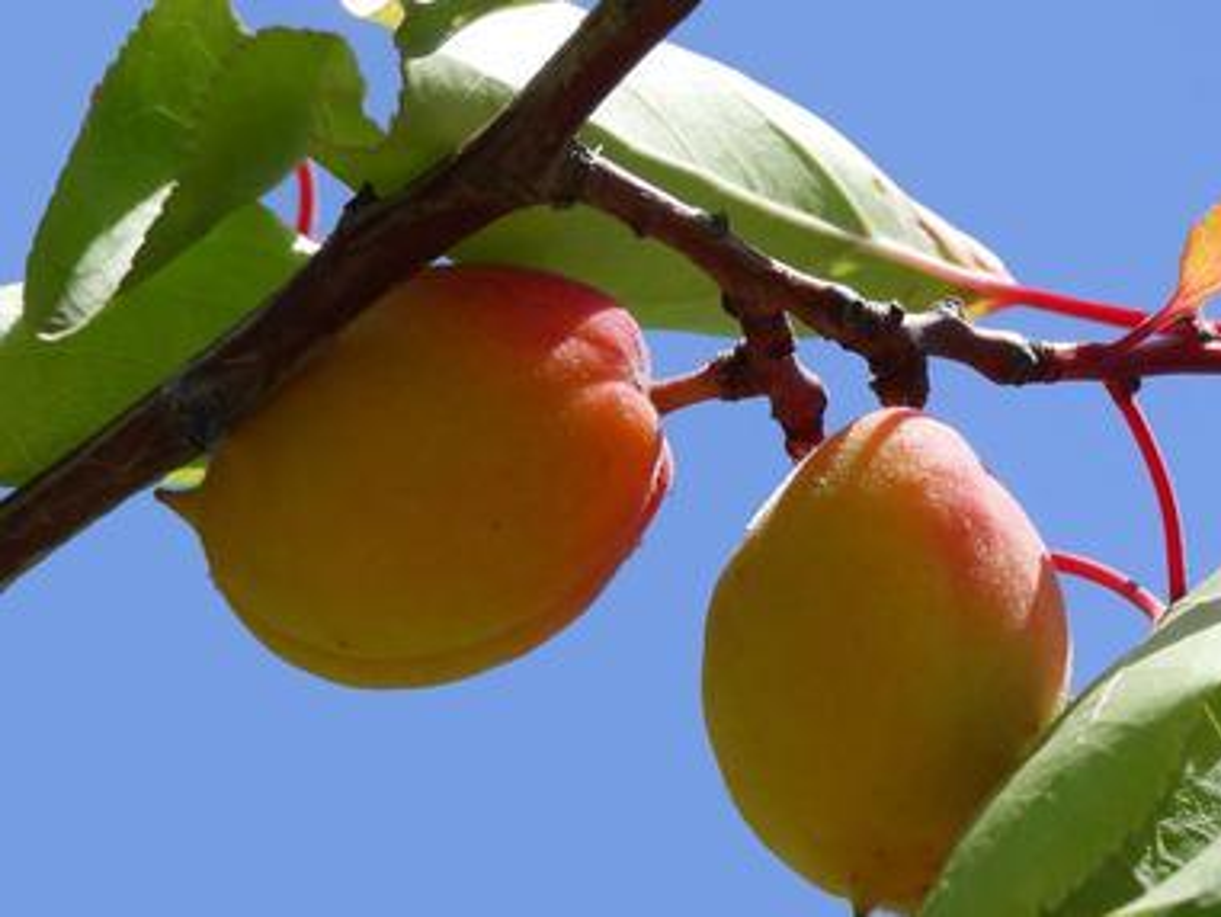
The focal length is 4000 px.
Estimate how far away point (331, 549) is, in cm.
38.2
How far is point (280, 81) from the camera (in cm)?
38.3
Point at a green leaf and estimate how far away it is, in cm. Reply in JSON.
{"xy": [257, 133], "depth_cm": 38.4}
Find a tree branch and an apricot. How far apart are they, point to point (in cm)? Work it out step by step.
Tree branch: at (946, 322), depth ~ 41.0 cm
Apricot: at (437, 479), depth ~ 38.2 cm
Difference across the image ~ 5.2 cm
Depth difference = 41.0 - 38.2 = 2.8 cm
Total distance = sqrt(difference across the image**2 + depth difference**2) = sqrt(5.2**2 + 2.8**2) = 5.9 cm
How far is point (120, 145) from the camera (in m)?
0.378
